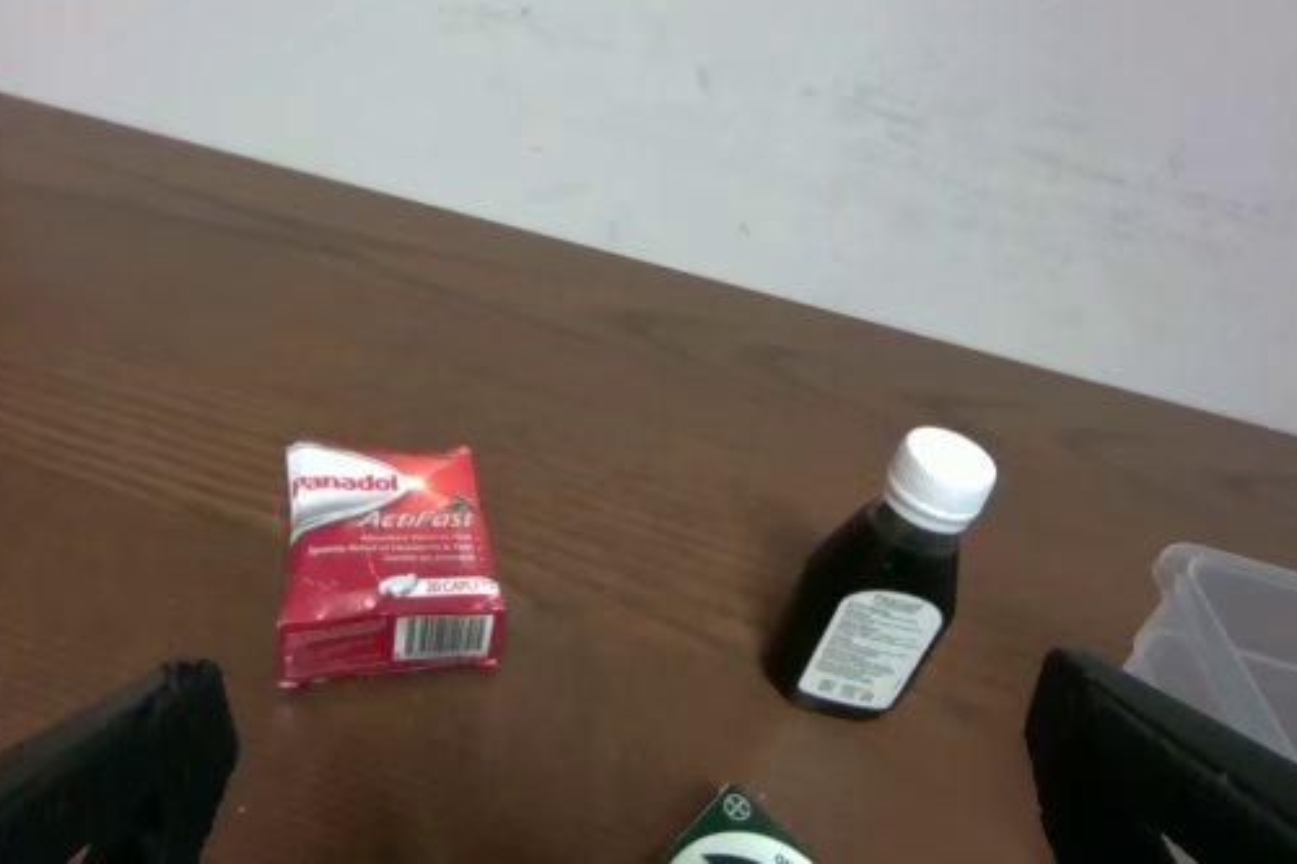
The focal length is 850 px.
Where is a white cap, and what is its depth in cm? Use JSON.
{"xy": [942, 473], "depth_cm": 25.5}
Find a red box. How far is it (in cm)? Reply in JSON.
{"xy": [392, 605], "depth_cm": 26.5}
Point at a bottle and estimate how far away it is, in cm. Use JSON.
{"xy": [872, 608], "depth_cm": 27.7}
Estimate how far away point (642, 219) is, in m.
0.601
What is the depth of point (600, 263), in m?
0.595
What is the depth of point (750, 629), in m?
0.336
